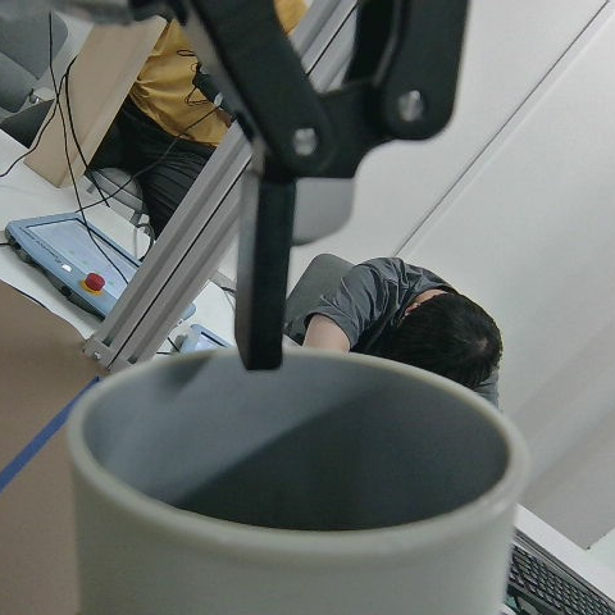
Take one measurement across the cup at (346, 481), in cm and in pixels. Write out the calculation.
True size ≈ 7.7 cm
Opposite edges: (74, 481), (524, 481)
Apparent size = 524 − 74 = 450 px
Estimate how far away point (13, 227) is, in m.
0.927
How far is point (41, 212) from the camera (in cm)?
110.3
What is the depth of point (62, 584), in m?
0.398
